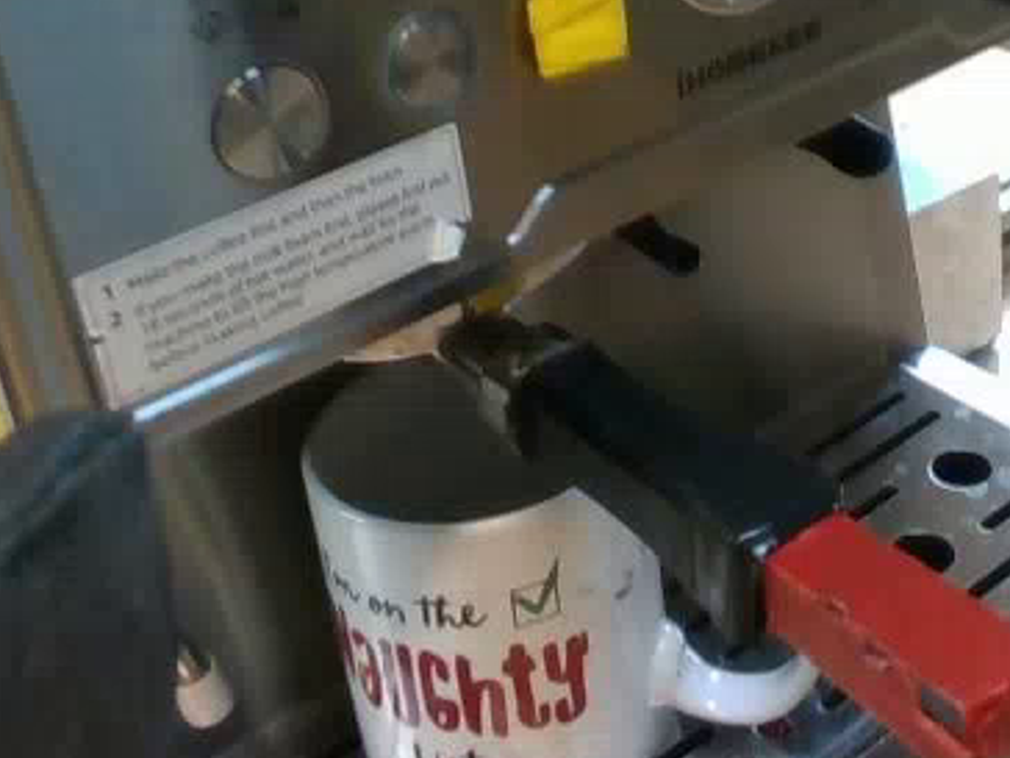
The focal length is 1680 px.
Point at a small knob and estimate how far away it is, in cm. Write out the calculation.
Position in the image: (270, 129)
Endpoints: (271, 65), (271, 181)
Apparent size = 181 - 65 = 116 px
Actual size: about 1.9 cm
Depth = focal length * actual size / apparent size = 1680 * 1.9 / 116 = 27.5 cm
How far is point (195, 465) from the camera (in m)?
0.41
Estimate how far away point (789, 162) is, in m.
0.52
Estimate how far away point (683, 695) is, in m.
0.42
